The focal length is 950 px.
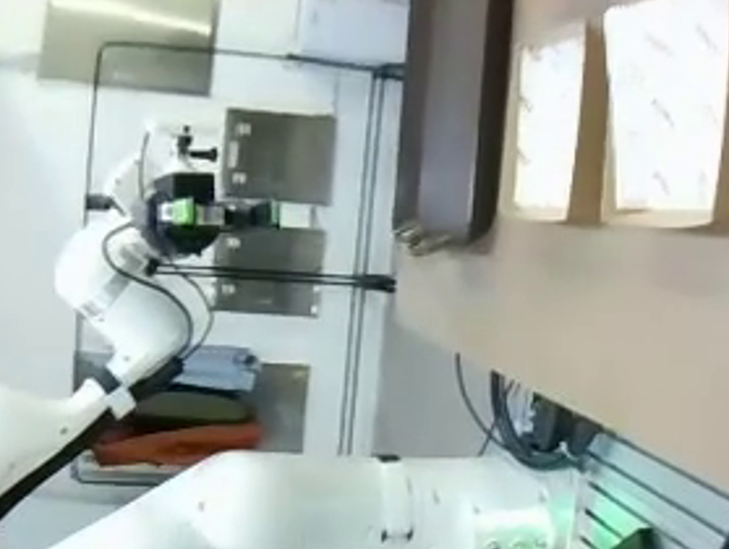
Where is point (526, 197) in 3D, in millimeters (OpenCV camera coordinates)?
(128, -62, 742)

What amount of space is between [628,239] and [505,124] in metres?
0.26

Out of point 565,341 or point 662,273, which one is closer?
point 662,273

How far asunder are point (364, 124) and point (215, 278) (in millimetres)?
989

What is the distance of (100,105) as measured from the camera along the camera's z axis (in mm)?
4124

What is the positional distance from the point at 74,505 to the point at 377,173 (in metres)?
2.06

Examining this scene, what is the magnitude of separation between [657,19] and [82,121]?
3878mm

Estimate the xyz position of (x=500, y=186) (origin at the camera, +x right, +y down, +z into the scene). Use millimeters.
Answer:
(124, -81, 860)

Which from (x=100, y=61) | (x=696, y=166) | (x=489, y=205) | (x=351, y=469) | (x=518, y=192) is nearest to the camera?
(x=696, y=166)

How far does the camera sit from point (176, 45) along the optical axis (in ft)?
13.75

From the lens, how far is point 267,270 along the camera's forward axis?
4315 mm

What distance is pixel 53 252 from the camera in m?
4.07

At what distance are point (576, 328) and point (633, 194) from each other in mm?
144

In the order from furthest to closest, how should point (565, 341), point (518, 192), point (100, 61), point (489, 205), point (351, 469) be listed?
point (100, 61) > point (351, 469) > point (489, 205) > point (518, 192) > point (565, 341)

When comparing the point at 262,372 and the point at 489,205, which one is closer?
the point at 489,205

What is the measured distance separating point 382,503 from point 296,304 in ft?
11.12

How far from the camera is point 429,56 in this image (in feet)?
3.50

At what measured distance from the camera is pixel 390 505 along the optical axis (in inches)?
37.75

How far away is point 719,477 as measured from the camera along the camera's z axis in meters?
0.48

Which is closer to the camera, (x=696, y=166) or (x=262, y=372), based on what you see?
(x=696, y=166)

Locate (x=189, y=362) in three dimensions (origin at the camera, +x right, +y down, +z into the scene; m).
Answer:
(-0.773, 0.379, 4.124)

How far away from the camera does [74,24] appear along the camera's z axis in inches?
161.55

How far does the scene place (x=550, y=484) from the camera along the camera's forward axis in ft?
3.21
